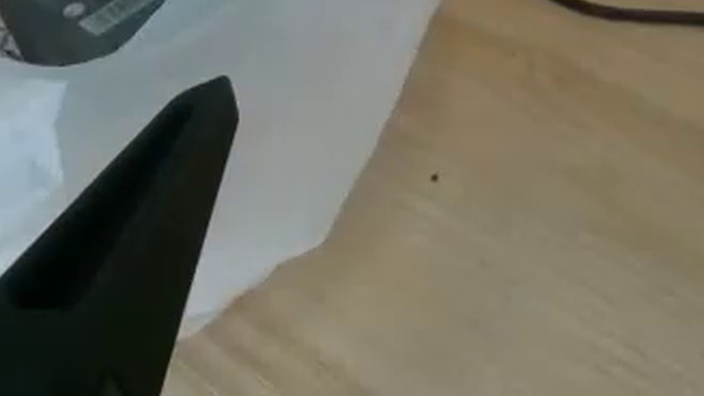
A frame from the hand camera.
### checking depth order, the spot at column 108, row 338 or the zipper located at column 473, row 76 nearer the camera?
Not in this picture.

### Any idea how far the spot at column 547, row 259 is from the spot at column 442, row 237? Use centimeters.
3.5

